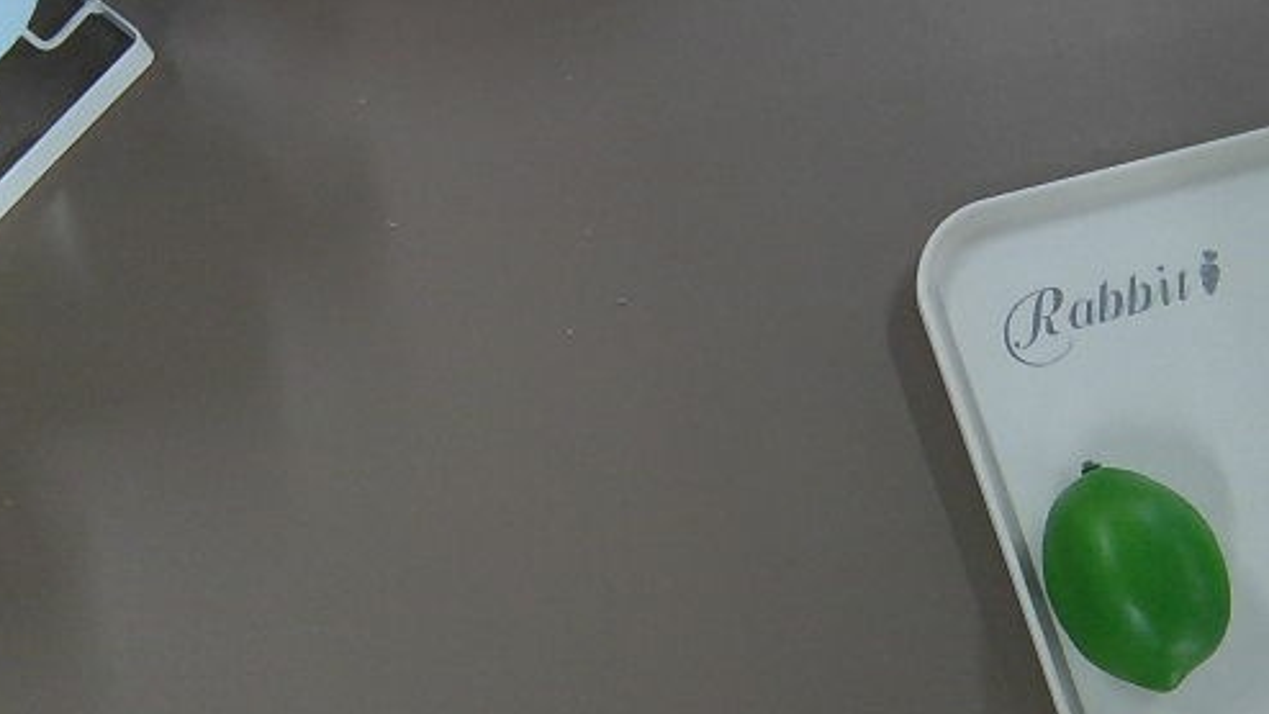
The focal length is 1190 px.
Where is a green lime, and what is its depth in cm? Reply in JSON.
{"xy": [1136, 574], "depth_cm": 37.3}
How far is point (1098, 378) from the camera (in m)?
0.432
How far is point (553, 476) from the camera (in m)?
0.423
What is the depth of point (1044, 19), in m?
0.468
